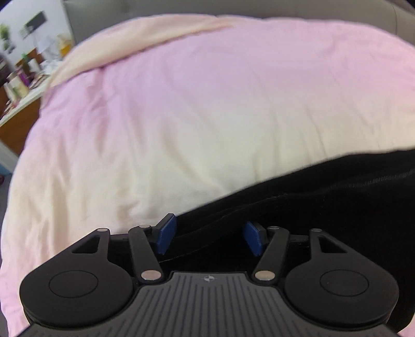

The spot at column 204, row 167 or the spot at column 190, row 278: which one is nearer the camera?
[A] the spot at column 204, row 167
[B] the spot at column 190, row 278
[B] the spot at column 190, row 278
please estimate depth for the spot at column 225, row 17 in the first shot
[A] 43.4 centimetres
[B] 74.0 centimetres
[A] 43.4 centimetres
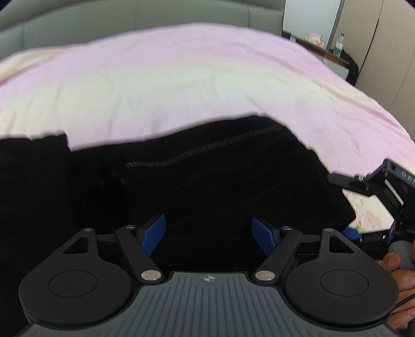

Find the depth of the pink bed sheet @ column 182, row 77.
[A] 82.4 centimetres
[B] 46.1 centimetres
[B] 46.1 centimetres
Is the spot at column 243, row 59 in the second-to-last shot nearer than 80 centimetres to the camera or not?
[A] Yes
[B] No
[A] Yes
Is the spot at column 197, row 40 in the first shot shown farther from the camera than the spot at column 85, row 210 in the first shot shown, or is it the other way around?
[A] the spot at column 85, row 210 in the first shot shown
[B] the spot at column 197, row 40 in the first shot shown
[B] the spot at column 197, row 40 in the first shot shown
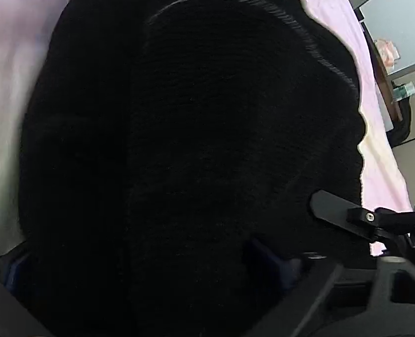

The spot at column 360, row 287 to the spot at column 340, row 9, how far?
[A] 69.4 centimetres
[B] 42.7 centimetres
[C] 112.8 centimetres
[C] 112.8 centimetres
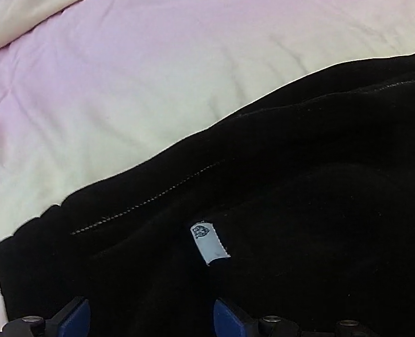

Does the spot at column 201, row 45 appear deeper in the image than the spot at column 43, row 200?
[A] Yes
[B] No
[A] Yes
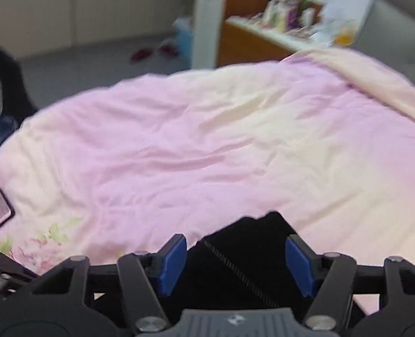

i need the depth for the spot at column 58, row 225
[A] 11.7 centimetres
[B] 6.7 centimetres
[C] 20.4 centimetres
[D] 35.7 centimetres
[D] 35.7 centimetres
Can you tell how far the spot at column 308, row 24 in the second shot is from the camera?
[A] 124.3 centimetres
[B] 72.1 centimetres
[A] 124.3 centimetres
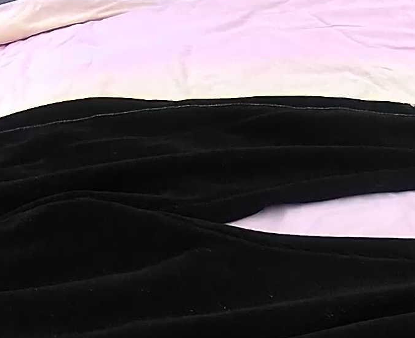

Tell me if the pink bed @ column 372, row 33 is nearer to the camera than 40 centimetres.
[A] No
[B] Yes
[A] No
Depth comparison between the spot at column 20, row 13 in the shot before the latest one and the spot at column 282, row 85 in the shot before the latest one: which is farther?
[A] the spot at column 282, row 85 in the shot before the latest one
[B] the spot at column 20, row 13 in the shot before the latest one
[B] the spot at column 20, row 13 in the shot before the latest one
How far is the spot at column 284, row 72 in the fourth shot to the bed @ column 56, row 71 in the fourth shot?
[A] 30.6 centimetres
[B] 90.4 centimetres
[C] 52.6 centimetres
[A] 30.6 centimetres
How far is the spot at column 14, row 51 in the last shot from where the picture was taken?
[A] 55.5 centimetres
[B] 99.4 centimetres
[B] 99.4 centimetres
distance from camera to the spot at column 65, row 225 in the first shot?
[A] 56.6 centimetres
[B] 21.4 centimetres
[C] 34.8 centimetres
[B] 21.4 centimetres
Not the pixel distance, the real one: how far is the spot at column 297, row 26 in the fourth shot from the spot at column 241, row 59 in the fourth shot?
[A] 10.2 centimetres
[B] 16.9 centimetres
[A] 10.2 centimetres
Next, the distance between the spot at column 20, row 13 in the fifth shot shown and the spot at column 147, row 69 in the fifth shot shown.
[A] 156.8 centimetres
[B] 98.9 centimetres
[A] 156.8 centimetres
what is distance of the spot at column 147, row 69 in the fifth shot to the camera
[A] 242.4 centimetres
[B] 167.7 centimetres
[A] 242.4 centimetres
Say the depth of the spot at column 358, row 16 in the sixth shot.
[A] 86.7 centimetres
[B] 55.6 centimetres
[A] 86.7 centimetres
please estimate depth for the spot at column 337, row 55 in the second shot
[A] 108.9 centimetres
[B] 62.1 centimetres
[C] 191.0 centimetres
[A] 108.9 centimetres
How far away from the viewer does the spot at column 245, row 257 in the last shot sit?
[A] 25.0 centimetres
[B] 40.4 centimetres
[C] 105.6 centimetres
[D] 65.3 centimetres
[B] 40.4 centimetres
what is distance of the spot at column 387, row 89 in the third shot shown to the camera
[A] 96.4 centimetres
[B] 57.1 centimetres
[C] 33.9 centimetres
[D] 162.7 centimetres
[D] 162.7 centimetres
